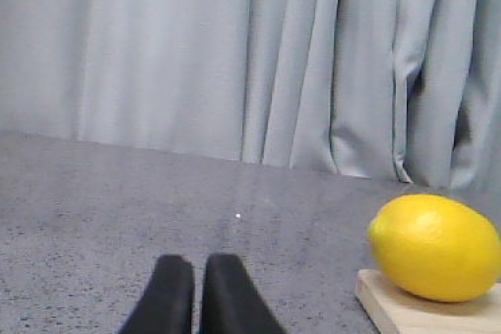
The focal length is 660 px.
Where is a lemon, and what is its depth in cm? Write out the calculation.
Position in the image: (437, 248)
Edge pixels: (413, 294), (458, 203)
Size in the image = √((458 - 413)² + (294 - 203)²) = 102 px
Actual size ≈ 6.2 cm
Distance = focal length · actual size / size in the image = 660 · 6.2 / 102 = 40.1 cm
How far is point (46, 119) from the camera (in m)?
0.777
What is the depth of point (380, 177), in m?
0.794
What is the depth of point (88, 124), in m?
0.786
